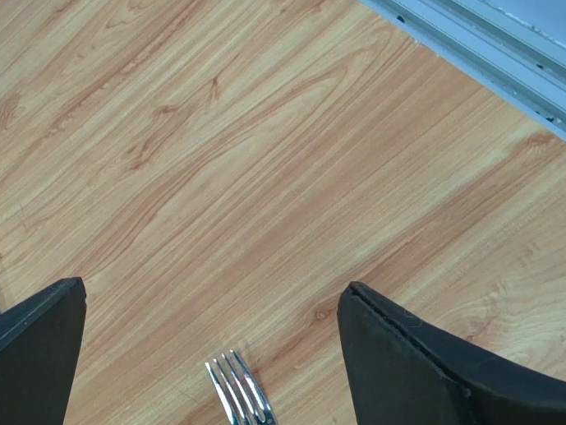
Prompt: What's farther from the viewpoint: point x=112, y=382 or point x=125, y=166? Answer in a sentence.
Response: The more distant is point x=125, y=166.

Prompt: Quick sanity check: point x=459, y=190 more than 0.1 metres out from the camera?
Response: Yes.

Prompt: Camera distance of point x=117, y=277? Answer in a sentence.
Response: The depth is 0.323 metres.

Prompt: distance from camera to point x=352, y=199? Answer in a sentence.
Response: It's about 0.300 metres away.

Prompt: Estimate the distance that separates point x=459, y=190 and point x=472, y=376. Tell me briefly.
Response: ~0.213 metres

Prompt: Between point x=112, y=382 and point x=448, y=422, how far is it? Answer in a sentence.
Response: It comes to 0.256 metres.

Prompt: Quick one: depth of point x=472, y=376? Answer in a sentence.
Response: I'd estimate 0.084 metres.

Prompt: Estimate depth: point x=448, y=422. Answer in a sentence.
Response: The depth is 0.083 metres.

